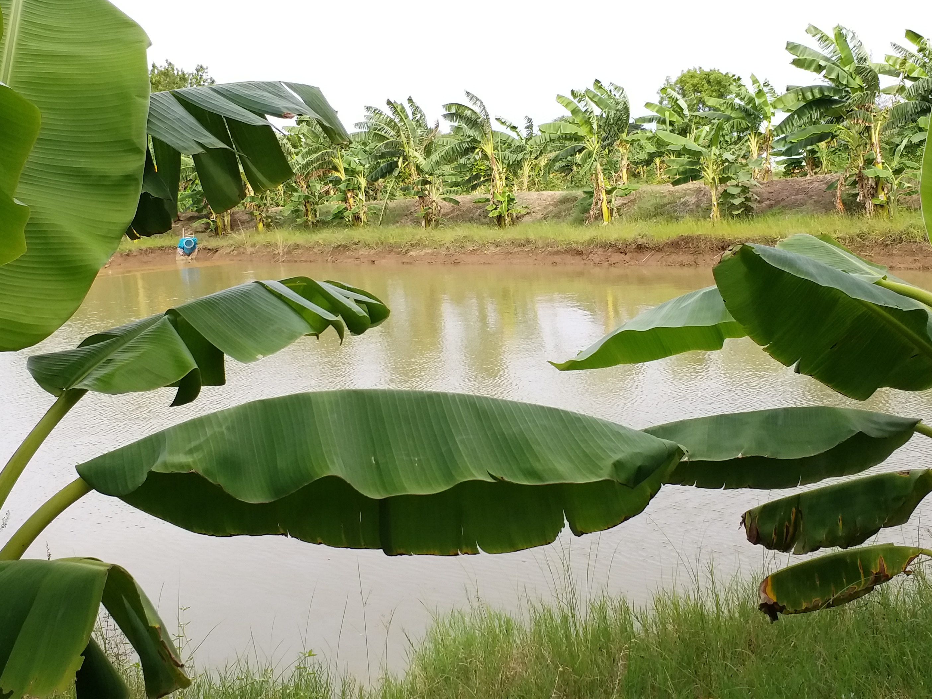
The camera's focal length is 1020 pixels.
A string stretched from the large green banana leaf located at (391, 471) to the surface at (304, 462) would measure 0.2 m.
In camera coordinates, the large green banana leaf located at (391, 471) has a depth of 2.2 m.
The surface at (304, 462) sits 2.2 m from the camera.
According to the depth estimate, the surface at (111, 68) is 2.4 m from the camera.
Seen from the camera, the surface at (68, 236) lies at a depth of 2.4 m.
